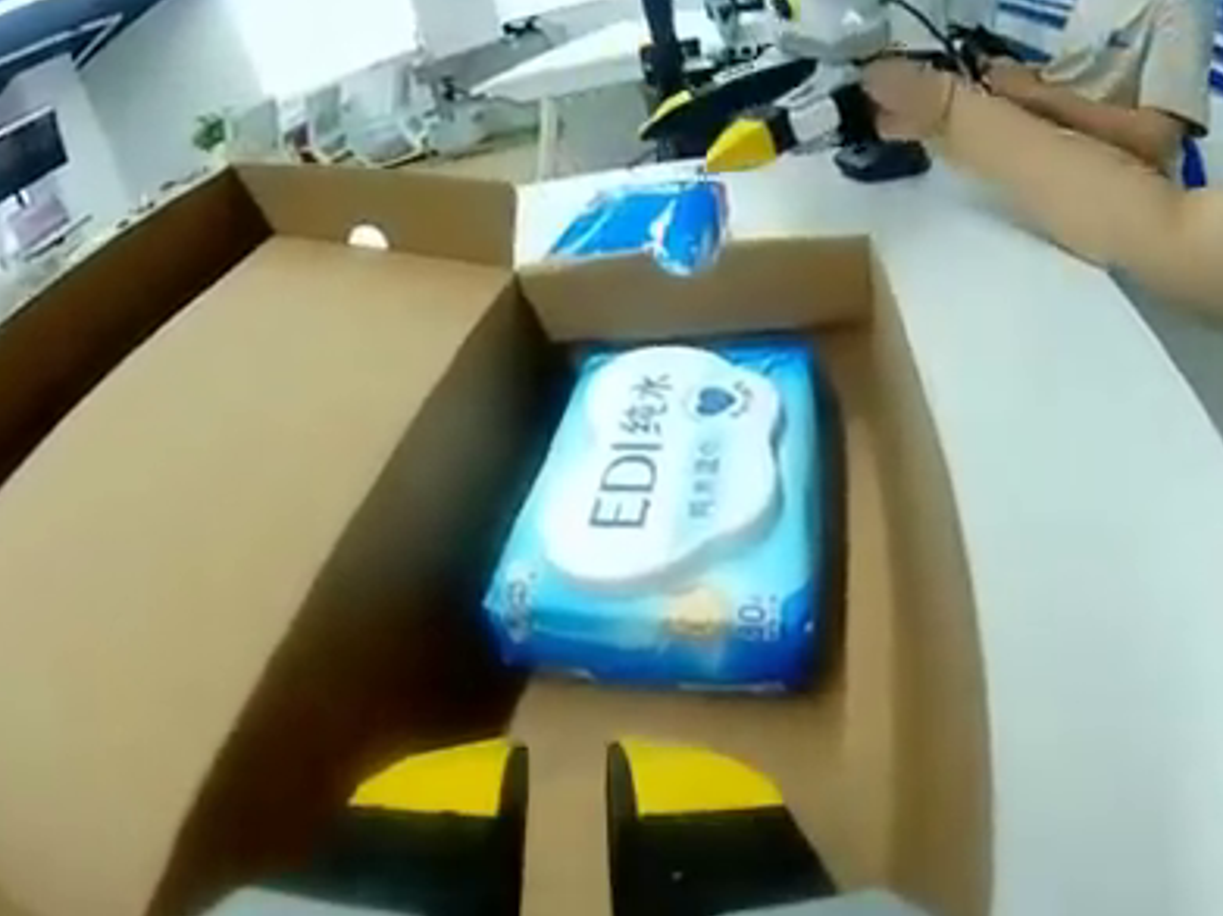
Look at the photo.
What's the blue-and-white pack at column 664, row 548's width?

around 3.8 inches

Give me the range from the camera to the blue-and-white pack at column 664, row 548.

around 7.4 inches

